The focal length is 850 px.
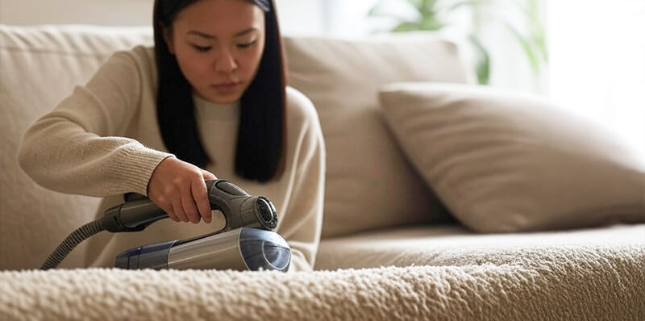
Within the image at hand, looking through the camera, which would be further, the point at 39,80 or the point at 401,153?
the point at 401,153

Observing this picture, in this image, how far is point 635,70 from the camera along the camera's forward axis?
2205mm

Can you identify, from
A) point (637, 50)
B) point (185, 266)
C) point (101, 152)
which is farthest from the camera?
point (637, 50)

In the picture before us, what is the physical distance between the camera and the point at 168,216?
926 mm

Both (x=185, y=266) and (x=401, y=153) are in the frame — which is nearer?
(x=185, y=266)

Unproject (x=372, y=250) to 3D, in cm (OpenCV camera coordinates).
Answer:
(8, 14, 130)

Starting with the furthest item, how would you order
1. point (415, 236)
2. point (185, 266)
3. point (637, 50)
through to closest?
1. point (637, 50)
2. point (415, 236)
3. point (185, 266)

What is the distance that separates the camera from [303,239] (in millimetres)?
1383

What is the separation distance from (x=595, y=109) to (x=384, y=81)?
871 millimetres

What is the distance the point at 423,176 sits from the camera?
1.63 metres

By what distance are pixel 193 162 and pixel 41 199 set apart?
263 mm

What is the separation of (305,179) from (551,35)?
1.27m

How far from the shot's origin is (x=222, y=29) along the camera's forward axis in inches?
48.0

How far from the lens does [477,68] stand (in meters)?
2.52

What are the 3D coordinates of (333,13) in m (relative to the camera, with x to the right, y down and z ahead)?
(0.03, -0.45, 2.61)

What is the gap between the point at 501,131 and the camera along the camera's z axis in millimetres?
1608

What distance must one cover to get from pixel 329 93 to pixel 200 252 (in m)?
0.87

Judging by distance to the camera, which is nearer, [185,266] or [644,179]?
[185,266]

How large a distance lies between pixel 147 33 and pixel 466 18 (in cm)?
143

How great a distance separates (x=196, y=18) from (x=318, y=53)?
0.49 metres

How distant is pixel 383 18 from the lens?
2.66 meters

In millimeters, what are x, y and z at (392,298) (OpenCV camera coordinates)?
(62, 123, 755)

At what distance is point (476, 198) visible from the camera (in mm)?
1554
